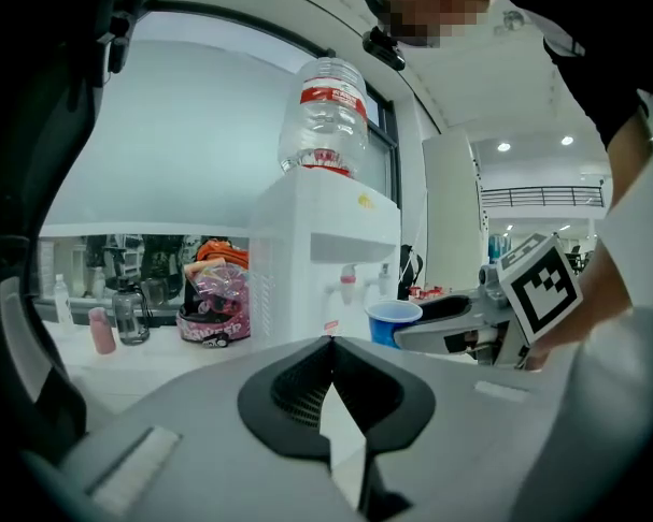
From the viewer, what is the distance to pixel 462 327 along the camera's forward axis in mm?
110

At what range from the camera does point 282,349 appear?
88 millimetres

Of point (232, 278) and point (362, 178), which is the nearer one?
point (232, 278)

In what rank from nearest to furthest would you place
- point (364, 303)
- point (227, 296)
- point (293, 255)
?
point (293, 255)
point (364, 303)
point (227, 296)

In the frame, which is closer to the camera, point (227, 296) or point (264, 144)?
point (227, 296)

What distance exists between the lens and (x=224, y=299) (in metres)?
0.419

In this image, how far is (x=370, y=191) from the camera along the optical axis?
28.1 centimetres

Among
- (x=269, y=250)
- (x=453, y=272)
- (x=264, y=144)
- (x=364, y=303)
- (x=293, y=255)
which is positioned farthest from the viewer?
(x=453, y=272)

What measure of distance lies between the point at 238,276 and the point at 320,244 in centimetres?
36.8

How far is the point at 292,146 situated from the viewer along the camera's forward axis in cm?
31.7

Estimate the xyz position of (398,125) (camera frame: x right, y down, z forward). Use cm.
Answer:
(74.9, -143.8, 132.0)

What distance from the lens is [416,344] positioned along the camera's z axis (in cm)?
13.5

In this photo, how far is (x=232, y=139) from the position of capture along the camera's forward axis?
0.628 meters

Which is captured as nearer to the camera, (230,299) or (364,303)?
(364,303)

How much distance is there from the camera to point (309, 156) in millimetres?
312

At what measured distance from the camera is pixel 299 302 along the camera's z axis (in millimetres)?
213

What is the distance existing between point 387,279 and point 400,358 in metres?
0.251

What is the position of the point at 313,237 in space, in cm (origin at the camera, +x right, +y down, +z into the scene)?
(-1.8, -3.3, 22.7)

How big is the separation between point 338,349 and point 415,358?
4.7cm

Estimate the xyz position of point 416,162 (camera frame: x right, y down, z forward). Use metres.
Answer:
(0.813, -0.897, 1.219)

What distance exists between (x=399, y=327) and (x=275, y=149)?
980 mm

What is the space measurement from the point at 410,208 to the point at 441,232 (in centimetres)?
34.9

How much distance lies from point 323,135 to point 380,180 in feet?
3.997
